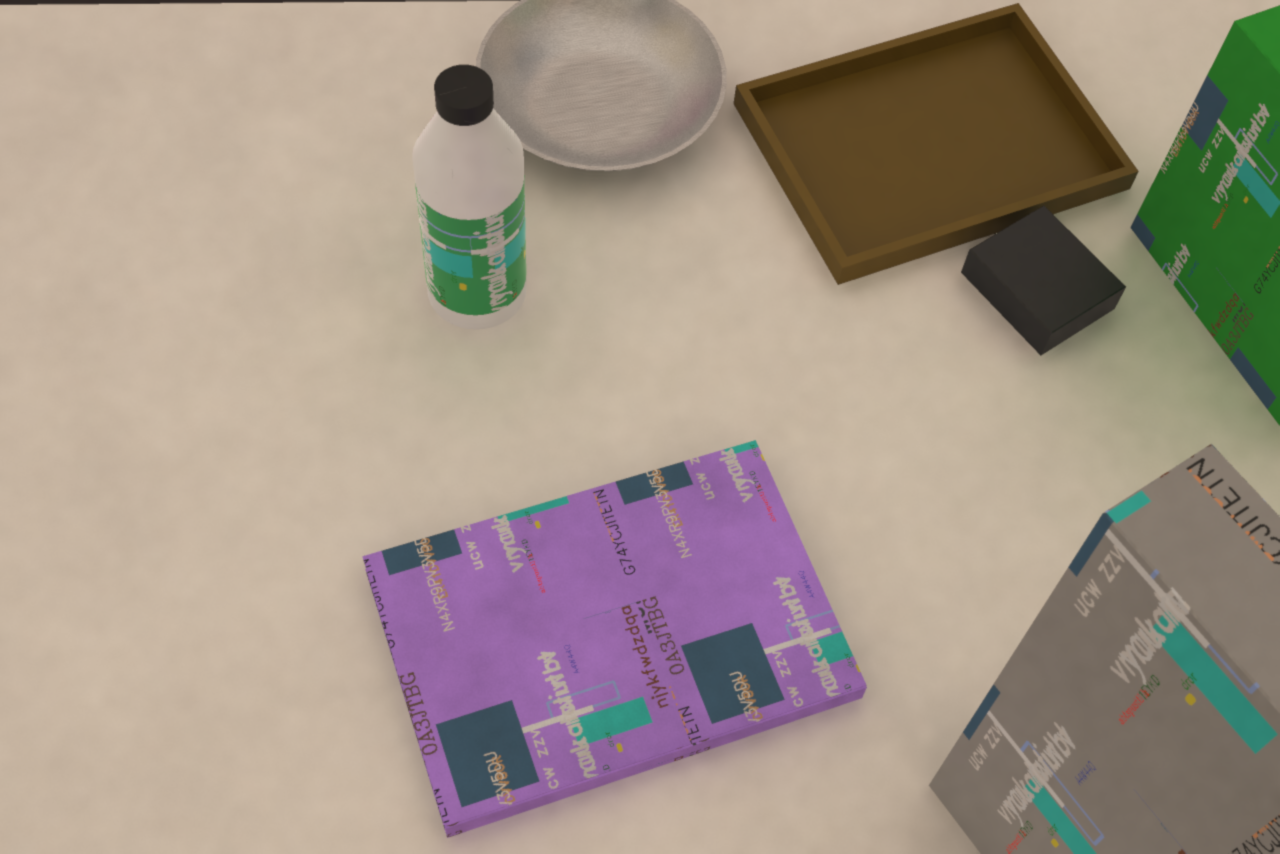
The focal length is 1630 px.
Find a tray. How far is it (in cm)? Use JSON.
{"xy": [931, 141], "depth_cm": 105.5}
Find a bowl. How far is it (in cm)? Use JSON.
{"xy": [604, 79], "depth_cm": 106.7}
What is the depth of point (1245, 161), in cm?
90.5
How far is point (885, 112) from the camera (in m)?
1.066
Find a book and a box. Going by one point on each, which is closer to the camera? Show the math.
Book: pixel (607, 634), depth ≈ 85.7 cm
Box: pixel (1042, 279), depth ≈ 97.6 cm
Comparison: 85.7 < 97.6
Answer: book
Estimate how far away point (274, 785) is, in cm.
82.5
